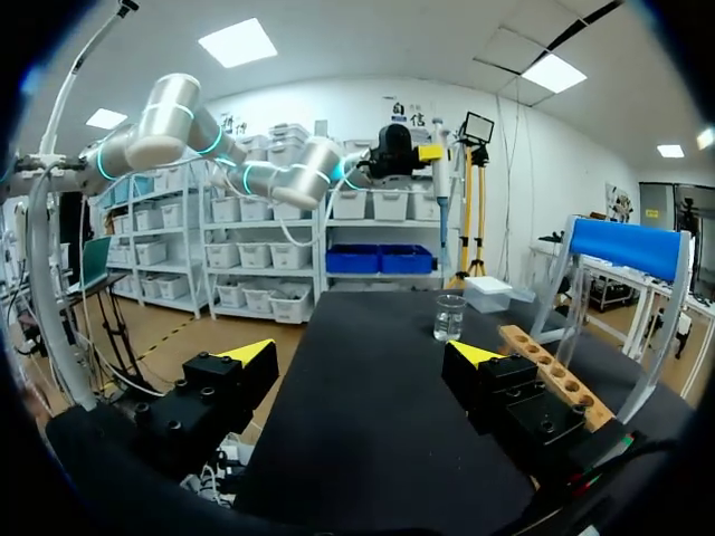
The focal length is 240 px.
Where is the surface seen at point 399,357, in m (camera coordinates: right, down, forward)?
(0.066, 0.174, 0.393)

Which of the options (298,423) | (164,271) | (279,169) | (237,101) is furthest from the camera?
(164,271)

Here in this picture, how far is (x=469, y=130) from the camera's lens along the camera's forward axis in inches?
57.03

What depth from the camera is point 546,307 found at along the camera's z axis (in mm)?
360

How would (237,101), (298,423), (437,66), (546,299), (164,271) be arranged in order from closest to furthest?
(298,423) → (546,299) → (437,66) → (237,101) → (164,271)

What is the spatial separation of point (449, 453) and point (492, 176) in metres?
2.71

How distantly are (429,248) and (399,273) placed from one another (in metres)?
0.72

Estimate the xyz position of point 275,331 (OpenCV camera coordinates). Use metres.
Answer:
(-0.771, 0.624, 1.928)

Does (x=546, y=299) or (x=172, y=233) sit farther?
(x=172, y=233)

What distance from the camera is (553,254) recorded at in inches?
69.06

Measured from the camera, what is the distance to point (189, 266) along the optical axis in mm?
1908

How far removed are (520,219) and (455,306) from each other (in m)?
2.62

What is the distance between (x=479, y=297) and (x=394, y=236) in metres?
1.86

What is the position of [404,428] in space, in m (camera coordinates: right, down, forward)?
(0.052, 0.206, 0.233)

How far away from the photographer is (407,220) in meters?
1.80

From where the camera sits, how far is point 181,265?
2041 millimetres

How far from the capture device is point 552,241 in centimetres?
179.9

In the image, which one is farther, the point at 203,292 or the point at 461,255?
the point at 203,292

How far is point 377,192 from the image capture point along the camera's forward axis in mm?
1700

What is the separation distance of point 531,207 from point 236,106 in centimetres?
381.0

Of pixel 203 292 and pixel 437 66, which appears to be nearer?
pixel 437 66

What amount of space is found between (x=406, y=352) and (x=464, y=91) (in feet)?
9.71

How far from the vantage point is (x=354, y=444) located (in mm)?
208
